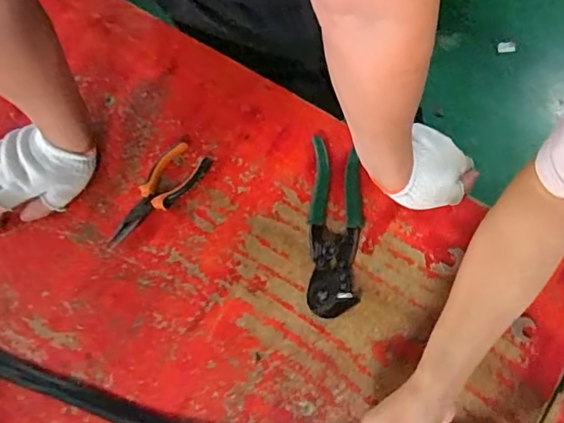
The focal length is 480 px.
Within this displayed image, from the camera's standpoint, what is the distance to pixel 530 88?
140.0cm

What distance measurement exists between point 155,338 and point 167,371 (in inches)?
1.70

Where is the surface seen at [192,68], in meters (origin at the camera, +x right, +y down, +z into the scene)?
(-0.117, -0.195, 0.690)

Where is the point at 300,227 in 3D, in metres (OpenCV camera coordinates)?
(0.026, 0.020, 0.608)

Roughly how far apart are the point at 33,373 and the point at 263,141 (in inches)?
15.27

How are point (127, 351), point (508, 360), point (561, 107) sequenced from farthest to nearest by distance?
point (561, 107) → point (127, 351) → point (508, 360)

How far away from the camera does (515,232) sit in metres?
0.452

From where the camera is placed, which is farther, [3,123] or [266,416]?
[3,123]

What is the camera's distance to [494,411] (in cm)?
51.0

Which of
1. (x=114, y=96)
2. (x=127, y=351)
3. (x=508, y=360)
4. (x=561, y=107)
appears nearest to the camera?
(x=508, y=360)

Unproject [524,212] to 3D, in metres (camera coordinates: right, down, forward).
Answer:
(0.240, 0.001, 0.448)

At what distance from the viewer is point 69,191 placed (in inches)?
25.70

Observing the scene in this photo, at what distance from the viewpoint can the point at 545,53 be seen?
4.633ft

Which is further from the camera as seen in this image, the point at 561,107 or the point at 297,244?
the point at 561,107

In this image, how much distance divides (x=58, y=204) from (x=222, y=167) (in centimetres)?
20.4

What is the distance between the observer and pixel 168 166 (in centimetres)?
65.5

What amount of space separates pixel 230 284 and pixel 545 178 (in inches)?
14.97

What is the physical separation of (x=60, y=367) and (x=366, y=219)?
402mm

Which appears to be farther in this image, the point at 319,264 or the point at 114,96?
the point at 114,96

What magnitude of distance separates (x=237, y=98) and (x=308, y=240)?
0.217 m

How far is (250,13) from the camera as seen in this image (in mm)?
640

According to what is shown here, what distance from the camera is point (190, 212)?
0.637m

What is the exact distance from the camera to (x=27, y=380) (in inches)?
24.49
